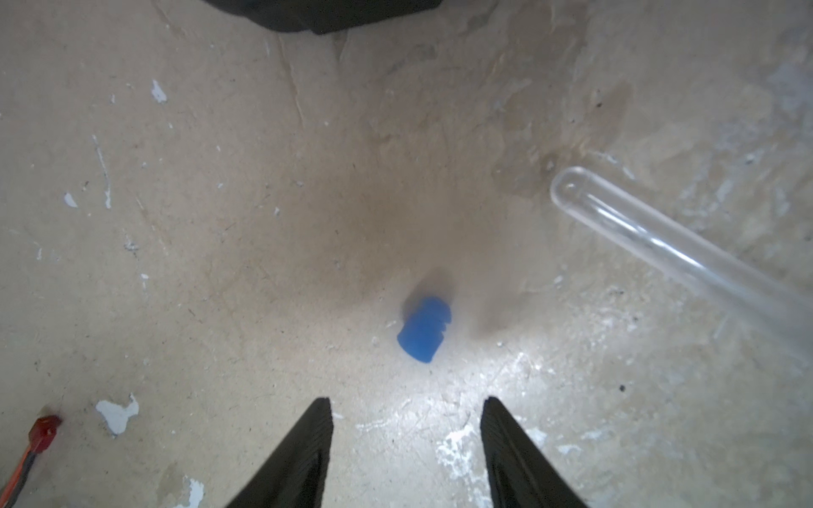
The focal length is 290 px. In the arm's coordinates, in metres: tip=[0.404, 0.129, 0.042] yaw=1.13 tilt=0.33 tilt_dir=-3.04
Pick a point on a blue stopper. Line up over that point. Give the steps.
Blue stopper: at (424, 327)
Spot straight below the gripper: (418, 365)
Gap right in the picture ≈ 0.004 m
Gap up in the picture ≈ 0.022 m
Picture right, in the arm's axes = (cos(yaw), sin(yaw)) = (cos(1.13), sin(1.13)) = (0.427, 0.904)
Picture up, in the arm's axes = (-sin(yaw), cos(yaw)) = (-0.904, 0.427)
Move = gap right · picture right + gap up · picture up = 0.004 · (0.427, 0.904) + 0.022 · (-0.904, 0.427) = (-0.018, 0.013) m
New position = tip + move = (0.404, 0.129) + (-0.018, 0.013) = (0.386, 0.142) m
Distance to move = √((-0.018)² + 0.013²) = 0.022 m
Lined up before moving (within 0.02 m)? 0.022 ≥ 0.02, so no
